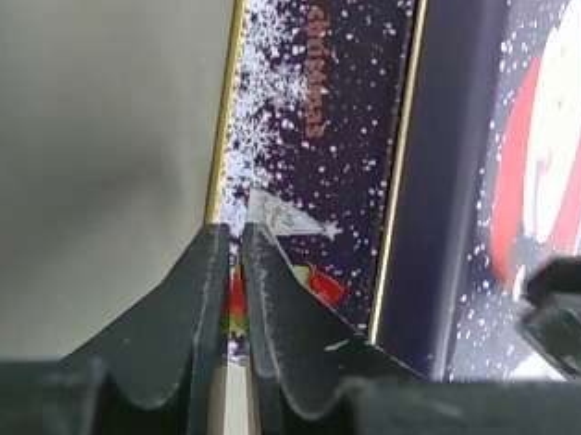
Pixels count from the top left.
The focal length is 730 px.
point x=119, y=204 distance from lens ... 153 mm
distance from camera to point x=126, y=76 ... 147 mm
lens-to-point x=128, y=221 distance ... 156 mm
